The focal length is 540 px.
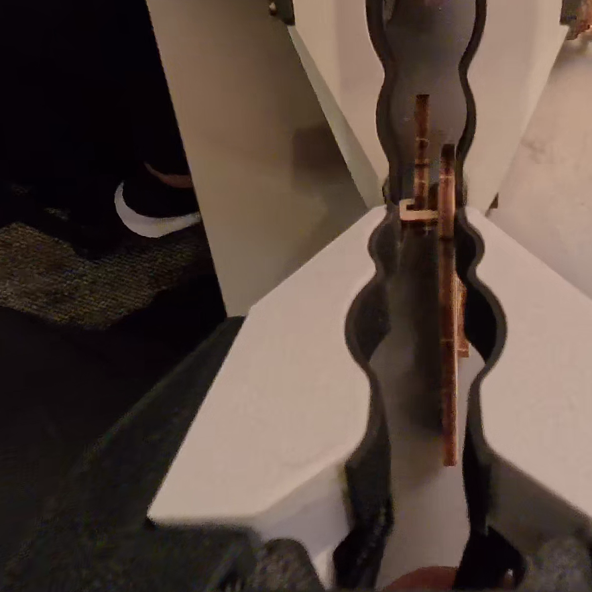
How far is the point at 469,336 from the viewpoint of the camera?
107 mm

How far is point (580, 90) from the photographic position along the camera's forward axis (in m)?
0.187

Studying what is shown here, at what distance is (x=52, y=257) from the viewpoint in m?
0.951

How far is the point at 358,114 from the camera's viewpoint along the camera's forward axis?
13.8cm

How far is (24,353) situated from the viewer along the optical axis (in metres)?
0.314

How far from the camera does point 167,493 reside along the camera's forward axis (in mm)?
73

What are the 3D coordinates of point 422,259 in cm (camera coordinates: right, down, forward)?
(4.5, -1.3, 17.9)

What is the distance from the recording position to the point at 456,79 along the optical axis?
19.4 centimetres

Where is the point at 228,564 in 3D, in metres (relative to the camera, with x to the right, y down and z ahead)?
(-0.006, 0.029, 0.064)

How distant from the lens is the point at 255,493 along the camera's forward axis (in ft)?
0.230

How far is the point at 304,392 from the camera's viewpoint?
8.2 centimetres
